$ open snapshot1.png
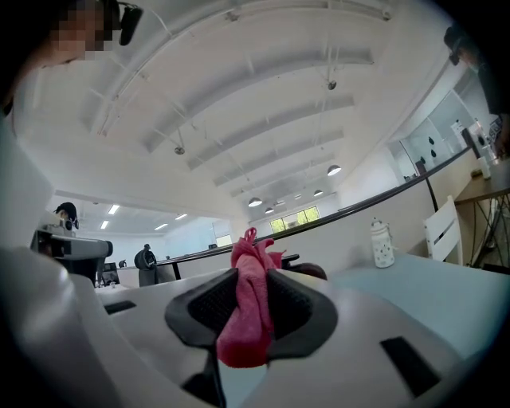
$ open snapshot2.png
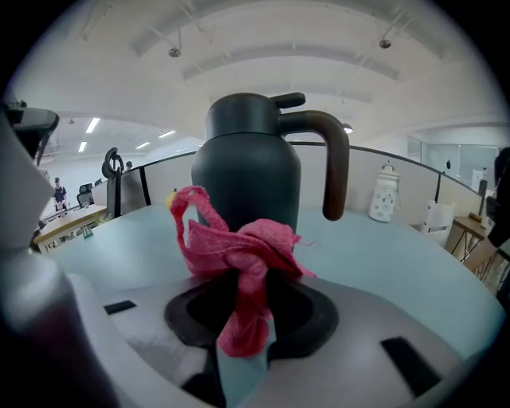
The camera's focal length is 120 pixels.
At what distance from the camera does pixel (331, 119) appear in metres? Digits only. 0.09
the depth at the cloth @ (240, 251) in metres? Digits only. 0.10
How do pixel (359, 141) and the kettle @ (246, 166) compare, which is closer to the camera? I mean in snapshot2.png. kettle @ (246, 166)
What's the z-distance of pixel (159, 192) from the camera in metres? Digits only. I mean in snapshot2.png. 0.59
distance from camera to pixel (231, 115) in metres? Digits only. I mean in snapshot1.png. 2.31
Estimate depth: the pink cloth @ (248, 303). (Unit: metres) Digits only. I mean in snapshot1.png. 0.09
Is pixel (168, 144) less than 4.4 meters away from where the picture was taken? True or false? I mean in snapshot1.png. true
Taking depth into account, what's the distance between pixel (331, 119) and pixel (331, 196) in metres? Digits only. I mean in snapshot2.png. 0.07
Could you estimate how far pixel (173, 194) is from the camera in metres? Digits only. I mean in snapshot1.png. 2.99
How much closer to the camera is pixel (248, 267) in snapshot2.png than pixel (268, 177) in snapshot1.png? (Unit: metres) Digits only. 5.04
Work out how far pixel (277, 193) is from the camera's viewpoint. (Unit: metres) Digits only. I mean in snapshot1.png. 6.02
